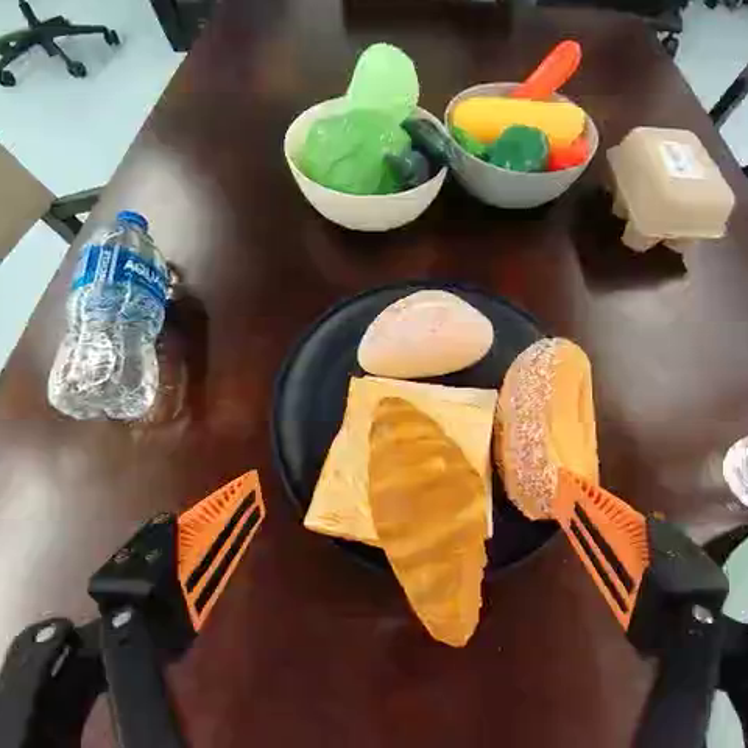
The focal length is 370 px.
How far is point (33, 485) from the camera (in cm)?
26.6
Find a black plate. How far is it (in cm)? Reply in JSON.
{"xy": [295, 409], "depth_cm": 29.5}
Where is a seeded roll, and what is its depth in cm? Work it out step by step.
Pixel: (547, 426)
Opposite edges: (536, 344), (551, 518)
Apparent size = √((551 - 536)² + (518 - 344)²) = 175 px
Real size ≈ 12.5 cm
Distance from the camera = focal length · real size / apparent size = 370 · 12.5 / 175 = 26.4 cm
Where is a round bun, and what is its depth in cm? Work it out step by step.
Pixel: (424, 334)
Opposite edges: (360, 344), (490, 323)
Apparent size = √((490 - 360)² + (344 - 323)²) = 132 px
Real size ≈ 10.7 cm
Distance from the camera = focal length · real size / apparent size = 370 · 10.7 / 132 = 30.0 cm
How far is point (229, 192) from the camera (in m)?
0.411
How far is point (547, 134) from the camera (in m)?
0.384
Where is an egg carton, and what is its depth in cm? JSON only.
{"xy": [672, 186], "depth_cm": 36.0}
